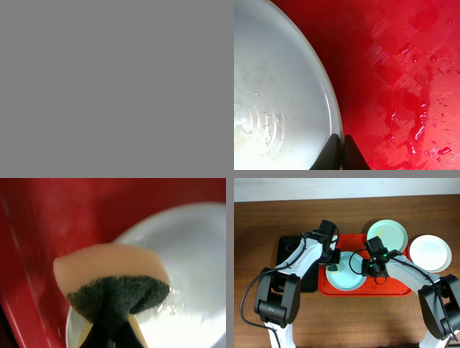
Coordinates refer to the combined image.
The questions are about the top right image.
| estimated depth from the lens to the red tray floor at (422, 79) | 3.7 in. |
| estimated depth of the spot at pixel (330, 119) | 4.3 in. |
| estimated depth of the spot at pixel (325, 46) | 4.0 in. |
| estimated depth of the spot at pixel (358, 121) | 4.3 in. |
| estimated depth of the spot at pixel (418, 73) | 3.7 in. |
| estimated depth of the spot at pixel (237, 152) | 5.2 in. |
